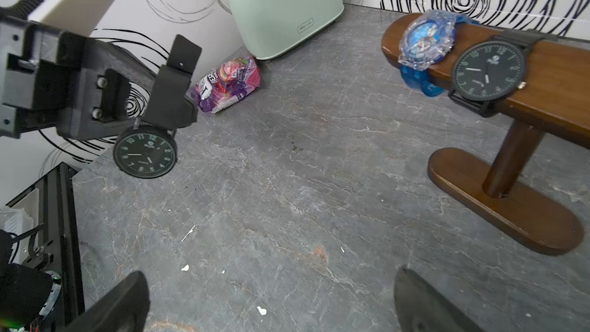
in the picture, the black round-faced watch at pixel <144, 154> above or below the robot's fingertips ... Above.
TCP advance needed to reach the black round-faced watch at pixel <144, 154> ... 9.1 cm.
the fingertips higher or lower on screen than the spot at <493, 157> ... Lower.
